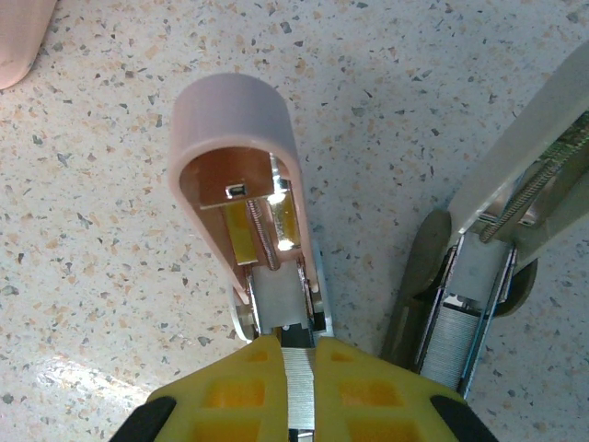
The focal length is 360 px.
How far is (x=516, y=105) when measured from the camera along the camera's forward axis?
4.87 inches

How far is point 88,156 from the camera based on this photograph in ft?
0.418

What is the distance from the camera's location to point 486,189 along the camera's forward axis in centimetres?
8.4

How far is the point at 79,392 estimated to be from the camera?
0.122 meters

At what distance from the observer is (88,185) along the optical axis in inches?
4.99

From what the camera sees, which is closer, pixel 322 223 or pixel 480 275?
pixel 480 275

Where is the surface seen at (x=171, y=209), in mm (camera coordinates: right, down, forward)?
(-43, -5, 125)

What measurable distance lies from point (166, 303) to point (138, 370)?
0.025 m

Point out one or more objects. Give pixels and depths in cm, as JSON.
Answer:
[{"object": "pale pink stapler", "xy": [235, 138], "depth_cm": 5.2}, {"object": "staple strip", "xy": [299, 382], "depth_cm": 10.7}]

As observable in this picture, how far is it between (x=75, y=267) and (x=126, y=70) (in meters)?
0.072

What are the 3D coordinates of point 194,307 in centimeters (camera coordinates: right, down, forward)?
(-3.5, 2.8, 12.3)

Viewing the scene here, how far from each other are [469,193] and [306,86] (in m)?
0.067

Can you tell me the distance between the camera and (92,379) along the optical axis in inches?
4.81

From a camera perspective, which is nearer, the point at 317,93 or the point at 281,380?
the point at 281,380

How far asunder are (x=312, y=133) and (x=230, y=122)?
7.6 centimetres

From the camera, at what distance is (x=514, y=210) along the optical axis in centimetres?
9.1

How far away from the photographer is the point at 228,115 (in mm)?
54

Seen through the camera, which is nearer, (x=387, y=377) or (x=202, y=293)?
(x=387, y=377)
